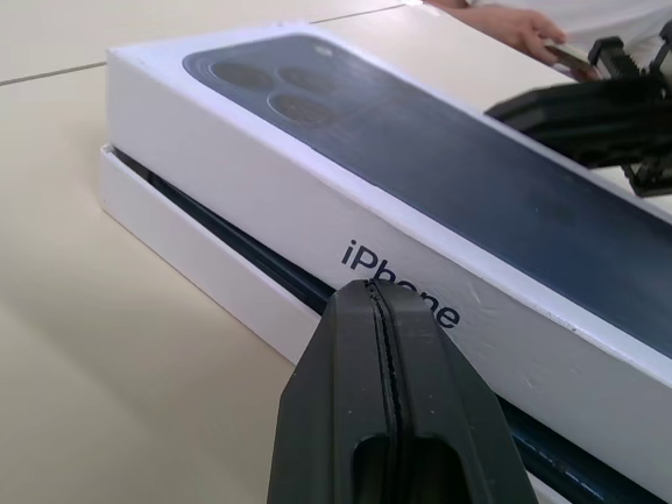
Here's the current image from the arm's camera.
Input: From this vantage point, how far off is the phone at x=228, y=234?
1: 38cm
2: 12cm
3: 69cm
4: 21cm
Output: 2
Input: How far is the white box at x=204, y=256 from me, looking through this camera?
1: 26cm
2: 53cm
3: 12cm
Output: 3
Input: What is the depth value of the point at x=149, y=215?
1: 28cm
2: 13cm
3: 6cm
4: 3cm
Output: 2
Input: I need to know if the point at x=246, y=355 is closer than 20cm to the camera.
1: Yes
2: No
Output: 1
